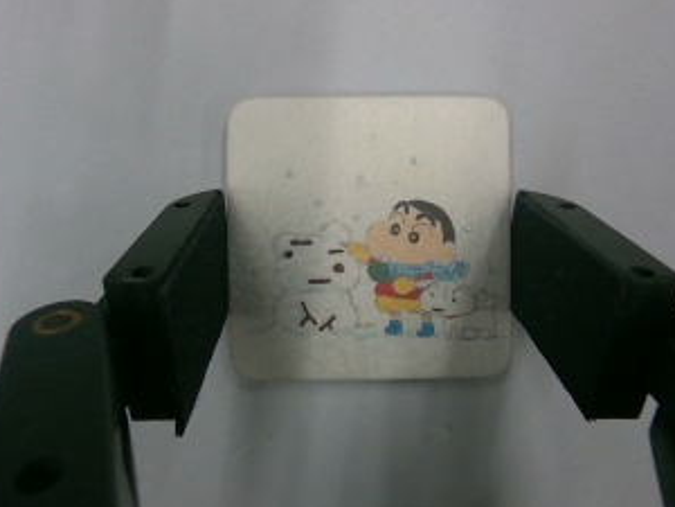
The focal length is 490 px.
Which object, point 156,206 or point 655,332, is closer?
point 655,332

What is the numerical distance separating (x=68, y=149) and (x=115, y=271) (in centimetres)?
5.3

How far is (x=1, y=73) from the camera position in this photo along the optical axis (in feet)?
0.34

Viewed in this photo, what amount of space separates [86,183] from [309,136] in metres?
0.05

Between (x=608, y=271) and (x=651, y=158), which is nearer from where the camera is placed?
(x=608, y=271)

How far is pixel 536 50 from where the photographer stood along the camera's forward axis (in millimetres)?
104

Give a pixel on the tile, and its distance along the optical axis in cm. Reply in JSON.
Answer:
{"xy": [367, 237], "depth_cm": 9.5}

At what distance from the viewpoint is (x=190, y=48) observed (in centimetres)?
10.4

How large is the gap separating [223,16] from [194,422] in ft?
0.29

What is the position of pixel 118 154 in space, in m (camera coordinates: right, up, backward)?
(-0.047, 0.021, -0.104)

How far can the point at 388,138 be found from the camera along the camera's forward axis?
0.10 metres

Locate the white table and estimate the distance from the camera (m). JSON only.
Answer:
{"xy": [28, 113], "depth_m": 0.104}

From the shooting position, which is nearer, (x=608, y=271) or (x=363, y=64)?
(x=608, y=271)

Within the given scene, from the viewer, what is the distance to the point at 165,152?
0.10 meters

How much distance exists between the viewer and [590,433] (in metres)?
0.10

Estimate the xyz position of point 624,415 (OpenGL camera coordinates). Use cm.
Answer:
(4.3, -2.4, -7.3)

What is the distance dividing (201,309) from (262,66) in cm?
5.6

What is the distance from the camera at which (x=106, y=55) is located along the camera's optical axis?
4.08 inches

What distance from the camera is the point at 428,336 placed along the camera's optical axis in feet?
0.33
